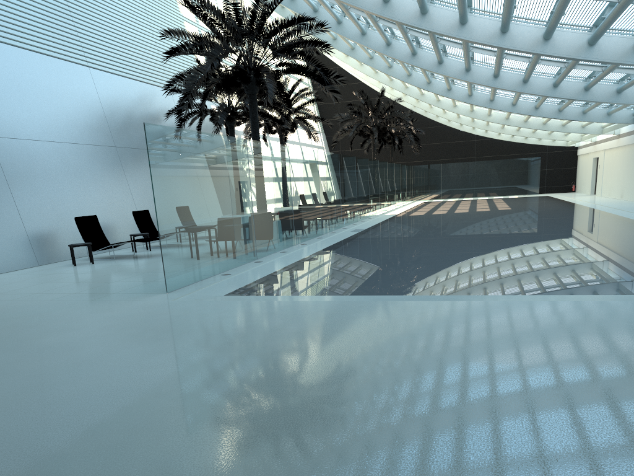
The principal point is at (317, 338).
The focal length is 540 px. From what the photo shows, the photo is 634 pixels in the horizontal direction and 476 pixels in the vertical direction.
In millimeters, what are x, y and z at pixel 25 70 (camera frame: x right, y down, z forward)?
(-8004, -7346, 14800)

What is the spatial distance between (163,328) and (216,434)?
3.32 meters

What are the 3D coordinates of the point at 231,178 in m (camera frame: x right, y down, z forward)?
(-1.77, -3.31, 11.14)

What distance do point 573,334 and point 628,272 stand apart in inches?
163

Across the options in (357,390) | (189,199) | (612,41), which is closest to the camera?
(357,390)

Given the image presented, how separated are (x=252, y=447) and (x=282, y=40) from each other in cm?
1352

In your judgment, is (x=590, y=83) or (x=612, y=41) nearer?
(x=612, y=41)

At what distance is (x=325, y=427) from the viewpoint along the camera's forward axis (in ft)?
11.9

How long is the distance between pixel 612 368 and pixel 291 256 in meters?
9.31

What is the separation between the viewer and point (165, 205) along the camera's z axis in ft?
28.9

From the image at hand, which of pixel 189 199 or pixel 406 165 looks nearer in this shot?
pixel 189 199

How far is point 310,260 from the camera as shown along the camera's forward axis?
1230 cm

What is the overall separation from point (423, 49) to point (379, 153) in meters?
23.8

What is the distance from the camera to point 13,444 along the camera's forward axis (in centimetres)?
366

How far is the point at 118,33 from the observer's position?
19.3 metres

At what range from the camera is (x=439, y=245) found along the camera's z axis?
13474mm

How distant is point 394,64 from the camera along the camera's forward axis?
24235mm

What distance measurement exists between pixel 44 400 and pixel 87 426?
0.82m

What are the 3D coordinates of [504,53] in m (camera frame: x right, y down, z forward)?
(5.27, -8.01, 15.18)

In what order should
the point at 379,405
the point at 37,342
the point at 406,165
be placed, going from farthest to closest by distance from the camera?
the point at 406,165, the point at 37,342, the point at 379,405

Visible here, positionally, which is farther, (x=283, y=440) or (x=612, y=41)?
(x=612, y=41)

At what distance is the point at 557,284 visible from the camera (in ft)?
26.3

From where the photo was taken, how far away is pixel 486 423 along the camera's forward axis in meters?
3.55
